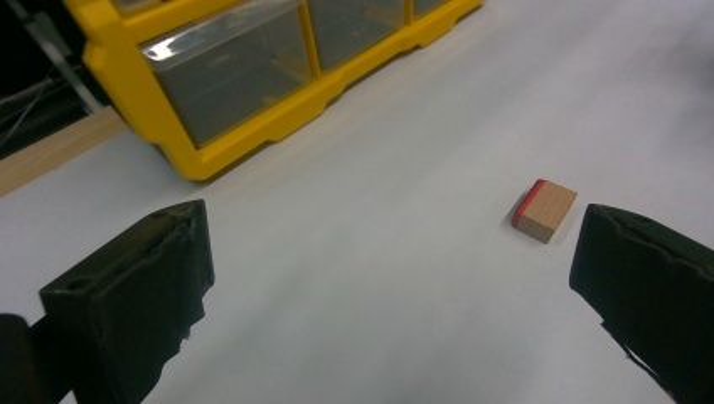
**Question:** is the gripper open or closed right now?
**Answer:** open, fingers wide apart

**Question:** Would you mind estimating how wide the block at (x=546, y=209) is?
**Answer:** 1.0 inches

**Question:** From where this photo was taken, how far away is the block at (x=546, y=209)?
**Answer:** 8.6 inches

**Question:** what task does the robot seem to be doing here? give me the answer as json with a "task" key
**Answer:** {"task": "reaching toward a small object on the table, probably to pick it up"}

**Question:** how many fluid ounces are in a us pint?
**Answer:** there are 16 us fluid ounces in a us pint.

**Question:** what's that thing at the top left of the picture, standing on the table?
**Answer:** it's a yellow-framed storage unit with clear plastic drawers or bins.

